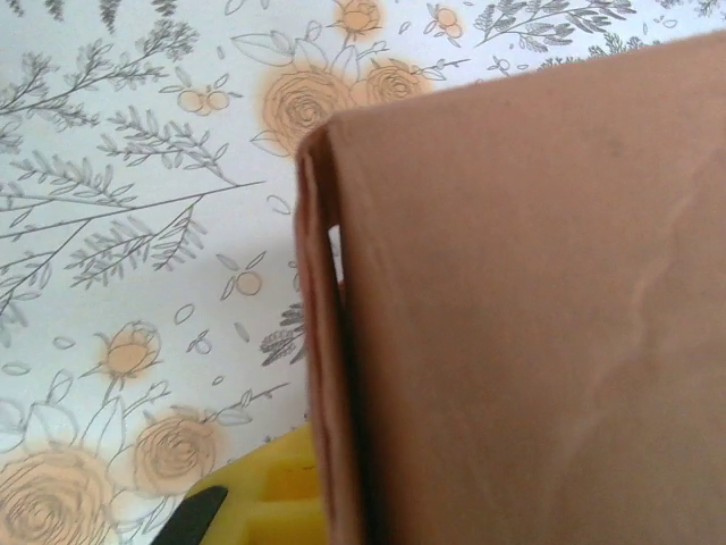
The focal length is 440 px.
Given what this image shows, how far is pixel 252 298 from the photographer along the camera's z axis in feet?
0.558

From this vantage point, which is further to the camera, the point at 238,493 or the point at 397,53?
the point at 397,53

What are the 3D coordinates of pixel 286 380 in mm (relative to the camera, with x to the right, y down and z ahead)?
(-31, 41, 168)

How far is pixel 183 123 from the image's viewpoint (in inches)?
6.86

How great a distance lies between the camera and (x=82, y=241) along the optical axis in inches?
6.20

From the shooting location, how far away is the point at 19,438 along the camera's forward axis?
0.143m

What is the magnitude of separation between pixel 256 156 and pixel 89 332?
3.55 inches

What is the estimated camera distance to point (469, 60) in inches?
8.48

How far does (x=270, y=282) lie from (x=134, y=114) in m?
0.084

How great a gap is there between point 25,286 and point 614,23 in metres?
0.311

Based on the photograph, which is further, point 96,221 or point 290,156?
point 290,156

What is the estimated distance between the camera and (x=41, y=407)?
146 mm

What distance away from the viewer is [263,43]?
189 mm

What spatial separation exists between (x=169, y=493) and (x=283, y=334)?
0.218ft

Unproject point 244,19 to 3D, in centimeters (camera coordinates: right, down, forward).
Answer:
(-5.3, -10.9, 18.8)

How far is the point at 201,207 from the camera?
171 mm
